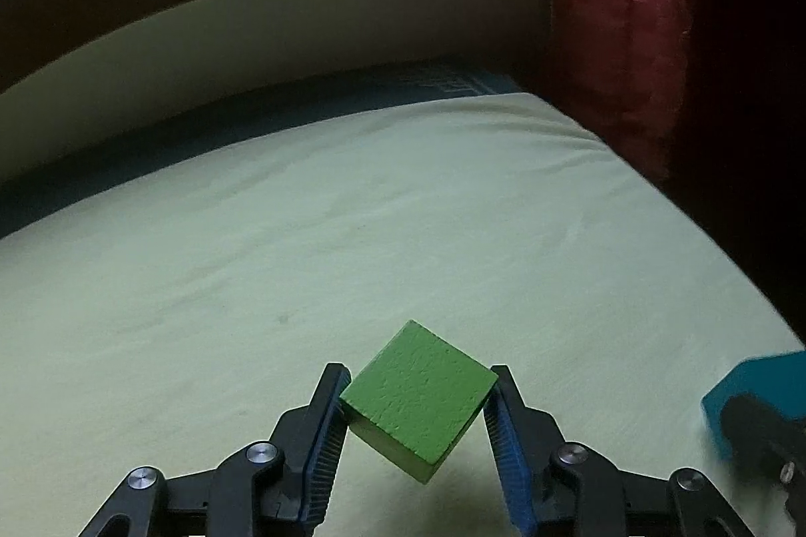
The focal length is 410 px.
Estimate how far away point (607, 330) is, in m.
0.172
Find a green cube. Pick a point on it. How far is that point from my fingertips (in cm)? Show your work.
Where the fingertips would meet: at (412, 375), depth: about 13.1 cm
Green cube: at (415, 398), depth: about 9.1 cm
Ahead = object depth - fingertip depth = 9.1 - 13.1 = -4.0 cm
Right of the fingertips: about 0.1 cm
Down from the fingertips: about -0.5 cm
Distance = sqrt(ahead^2 + right^2 + down^2) = sqrt((-4.0)^2 + 0.1^2 + (-0.5)^2) = 4.0 cm
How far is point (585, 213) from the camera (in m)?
0.226
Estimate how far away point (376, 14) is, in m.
0.360
